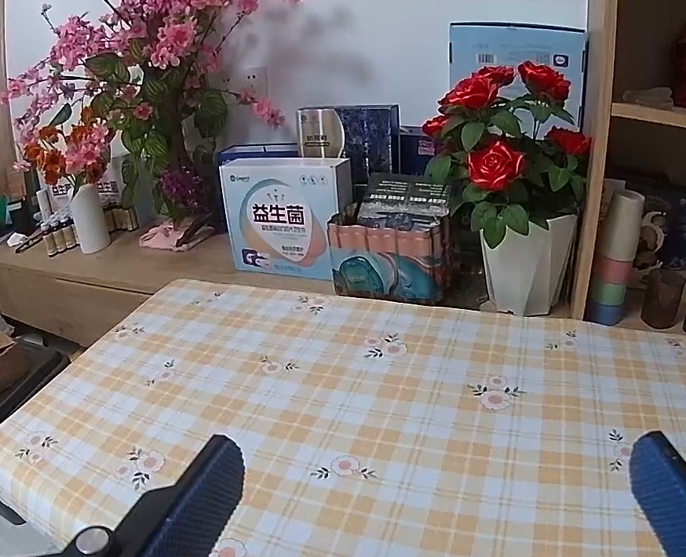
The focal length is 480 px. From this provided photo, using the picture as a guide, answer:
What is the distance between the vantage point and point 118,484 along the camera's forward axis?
49.5 centimetres

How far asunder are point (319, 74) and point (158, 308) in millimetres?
660

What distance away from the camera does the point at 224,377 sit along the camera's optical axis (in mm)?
674

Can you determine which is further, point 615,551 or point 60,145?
point 60,145

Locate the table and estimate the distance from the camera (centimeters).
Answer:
(439, 431), 53.8 centimeters

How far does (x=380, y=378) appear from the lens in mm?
642

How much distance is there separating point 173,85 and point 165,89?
2.6 centimetres

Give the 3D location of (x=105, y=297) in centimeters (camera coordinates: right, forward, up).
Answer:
(-62.7, 115.9, -4.1)

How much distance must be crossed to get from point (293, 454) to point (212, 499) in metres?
0.457

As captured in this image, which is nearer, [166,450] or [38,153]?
[166,450]

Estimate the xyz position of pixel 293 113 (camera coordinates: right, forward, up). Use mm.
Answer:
(-136, 1182, 417)

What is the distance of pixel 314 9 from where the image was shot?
3.428ft

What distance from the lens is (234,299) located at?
89.0cm

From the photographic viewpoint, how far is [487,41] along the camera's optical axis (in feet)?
2.776

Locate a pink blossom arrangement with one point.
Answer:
(164, 23)

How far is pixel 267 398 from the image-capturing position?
62.5cm

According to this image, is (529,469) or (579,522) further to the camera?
(529,469)

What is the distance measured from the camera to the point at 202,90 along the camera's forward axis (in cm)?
112.5

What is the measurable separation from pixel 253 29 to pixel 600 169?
942 mm
